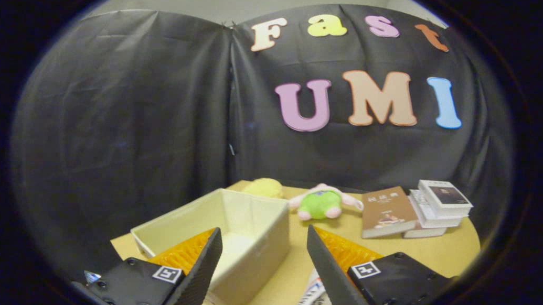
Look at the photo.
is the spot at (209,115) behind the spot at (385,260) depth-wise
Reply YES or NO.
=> YES
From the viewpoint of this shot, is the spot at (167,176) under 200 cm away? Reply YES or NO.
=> YES
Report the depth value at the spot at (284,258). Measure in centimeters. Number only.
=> 34
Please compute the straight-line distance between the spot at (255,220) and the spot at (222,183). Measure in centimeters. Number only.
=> 69
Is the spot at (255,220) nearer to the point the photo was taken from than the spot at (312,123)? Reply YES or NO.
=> YES
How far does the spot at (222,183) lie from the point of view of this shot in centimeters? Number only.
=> 102
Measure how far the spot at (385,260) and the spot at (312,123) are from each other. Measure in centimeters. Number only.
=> 91
